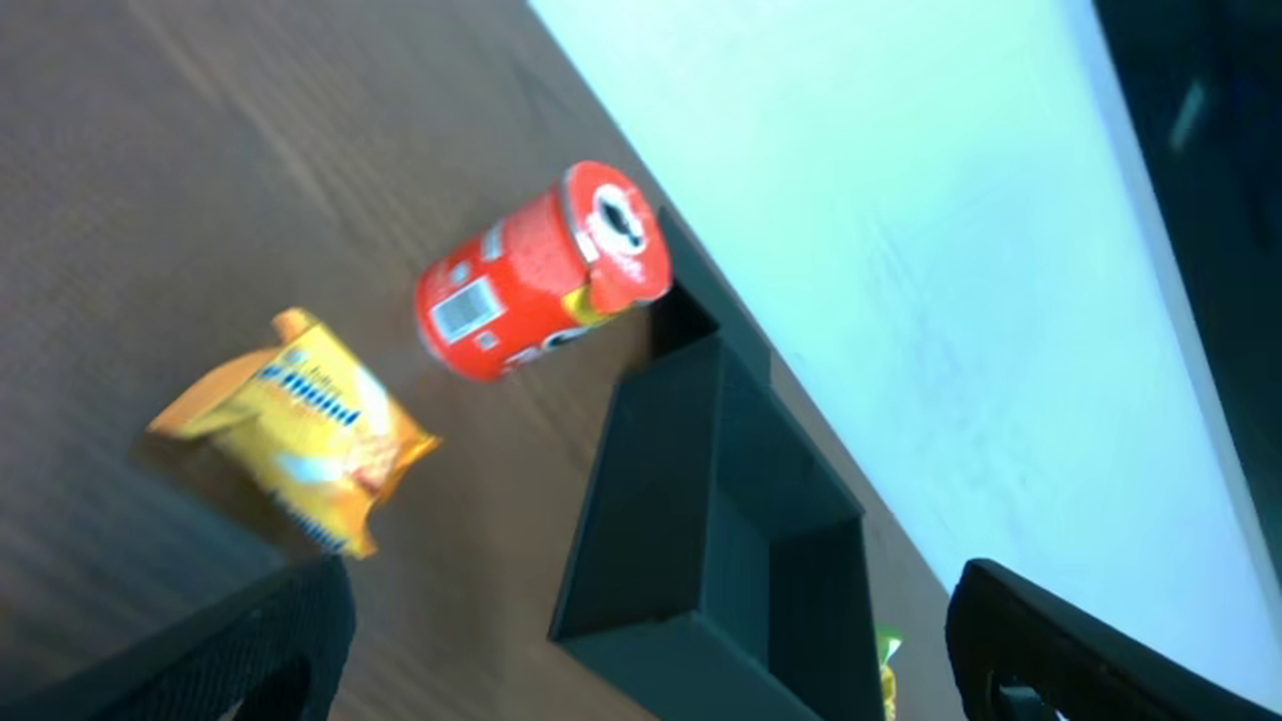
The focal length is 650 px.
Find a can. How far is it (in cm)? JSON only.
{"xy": [567, 263], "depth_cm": 26.2}
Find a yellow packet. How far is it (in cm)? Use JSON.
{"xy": [291, 407], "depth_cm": 20.9}
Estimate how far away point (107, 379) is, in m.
0.193
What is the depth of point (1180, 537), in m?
0.833
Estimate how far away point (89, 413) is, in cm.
18.6
